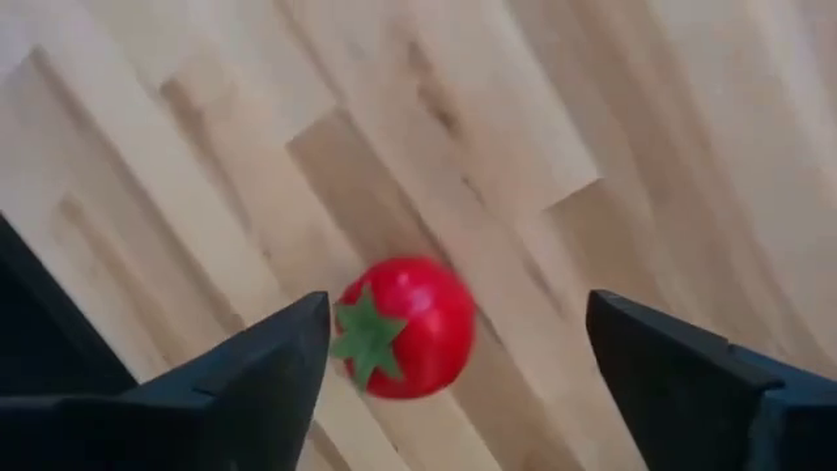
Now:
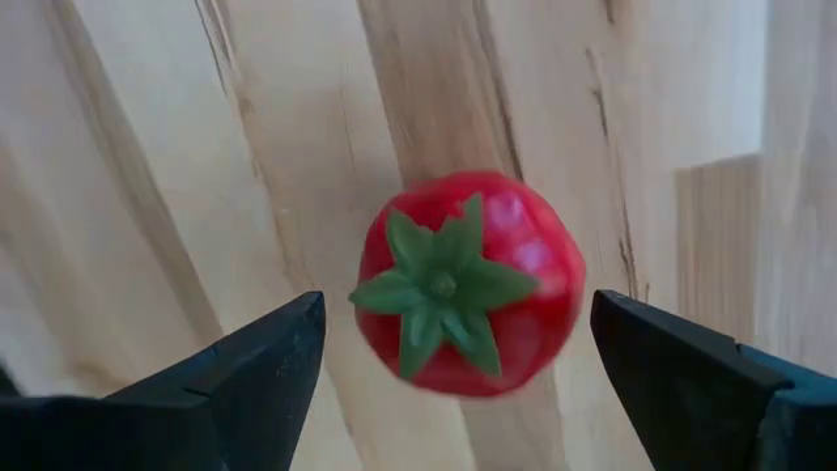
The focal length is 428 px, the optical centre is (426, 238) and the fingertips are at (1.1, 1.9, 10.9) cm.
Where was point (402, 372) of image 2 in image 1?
[362, 388]
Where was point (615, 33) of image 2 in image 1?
[461, 143]
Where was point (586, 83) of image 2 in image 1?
[457, 177]
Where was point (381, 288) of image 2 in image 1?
[338, 344]
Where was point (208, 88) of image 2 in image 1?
[244, 249]
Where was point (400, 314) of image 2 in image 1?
[352, 356]
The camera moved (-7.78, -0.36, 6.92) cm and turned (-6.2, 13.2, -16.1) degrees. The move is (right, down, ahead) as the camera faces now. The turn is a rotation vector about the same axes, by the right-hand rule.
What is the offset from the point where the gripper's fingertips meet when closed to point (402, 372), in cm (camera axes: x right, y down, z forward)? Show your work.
Same point in image 1: (362, 388)
Lens distortion: small
Without the rotation = (362, 388) rotated by (6.2, -13.2, 16.1) degrees = (225, 309)
Parallax in x = 225 - 402 = -177 px
Pixels from centre = 225 - 426 = -201 px
Depth = (focal length * move right - pixels from centre * move ahead) / parallax = (428 * (-7.78) - (-201) * 6.92) / (-177) = (-3329.84 - (-1390.92)) / (-177) = -1938.92 / (-177) = 11.0 cm
Right of the camera = (x - centre x) * depth / focal length = (402 - 426) * 11.0 / 428 = -0.6 cm
Down from the camera = (y - centre y) * depth / focal length = (372 - 238) * 11.0 / 428 = 3.4 cm
From the fingertips = (right, down, depth) - fingertips = (-0.6, 3.4, 11.0) - (1.1, 1.9, 10.9) = (-1.7, 1.5, 0.1) cm
Between the fingers? maybe
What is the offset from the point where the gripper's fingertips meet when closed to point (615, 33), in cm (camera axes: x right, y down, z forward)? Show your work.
Same point in image 1: (461, 143)
Lens distortion: small
Without the rotation = (461, 143) rotated by (6.2, -13.2, 16.1) degrees = (395, 93)
Parallax in x = 395 - 615 = -220 px
Pixels from centre = 395 - 426 = -31 px
Depth = (focal length * move right - pixels from centre * move ahead) / parallax = (428 * (-7.78) - (-31) * 6.92) / (-220) = (-3329.84 - (-214.52)) / (-220) = -3115.32 / (-220) = 14.2 cm
Right of the camera = (x - centre x) * depth / focal length = (615 - 426) * 14.2 / 428 = 6.3 cm
Down from the camera = (y - centre y) * depth / focal length = (33 - 238) * 14.2 / 428 = -6.8 cm
From the fingertips = (right, down, depth) - fingertips = (6.3, -6.8, 14.2) - (1.1, 1.9, 10.9) = (5.2, -8.7, 3.3) cm
Between the fingers? no
